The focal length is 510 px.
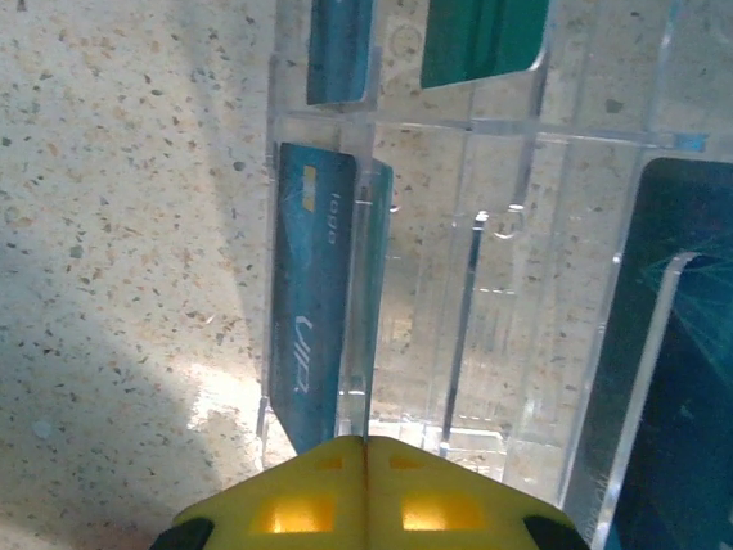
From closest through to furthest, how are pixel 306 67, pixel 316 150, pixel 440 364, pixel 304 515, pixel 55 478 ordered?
1. pixel 304 515
2. pixel 316 150
3. pixel 306 67
4. pixel 440 364
5. pixel 55 478

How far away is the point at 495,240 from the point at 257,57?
8.8 cm

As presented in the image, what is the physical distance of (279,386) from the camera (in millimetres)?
154

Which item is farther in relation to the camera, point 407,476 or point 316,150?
point 316,150

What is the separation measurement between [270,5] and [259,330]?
0.322 feet

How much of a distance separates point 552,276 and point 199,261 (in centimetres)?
11.1

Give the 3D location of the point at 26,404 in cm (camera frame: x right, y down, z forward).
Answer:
(-12.4, 4.7, 18.0)

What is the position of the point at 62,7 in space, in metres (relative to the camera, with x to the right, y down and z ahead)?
(-0.088, -0.077, 0.143)

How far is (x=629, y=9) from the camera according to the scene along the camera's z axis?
135 mm

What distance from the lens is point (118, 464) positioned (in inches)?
7.25

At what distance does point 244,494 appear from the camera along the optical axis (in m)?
0.069

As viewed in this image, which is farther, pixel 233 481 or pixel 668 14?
pixel 233 481

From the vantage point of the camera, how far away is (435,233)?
0.505 ft

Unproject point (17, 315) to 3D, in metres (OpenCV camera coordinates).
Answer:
(-0.120, 0.014, 0.170)

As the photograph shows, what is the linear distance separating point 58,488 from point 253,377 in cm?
9.4

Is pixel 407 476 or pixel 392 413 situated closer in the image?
pixel 407 476

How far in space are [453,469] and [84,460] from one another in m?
0.166

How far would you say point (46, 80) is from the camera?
14.8 cm

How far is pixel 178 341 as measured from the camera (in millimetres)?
169

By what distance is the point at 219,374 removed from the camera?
17.2 centimetres

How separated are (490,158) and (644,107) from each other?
44 millimetres

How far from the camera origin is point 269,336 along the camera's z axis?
0.546 feet

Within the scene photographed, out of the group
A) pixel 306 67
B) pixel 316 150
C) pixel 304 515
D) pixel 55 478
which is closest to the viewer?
pixel 304 515
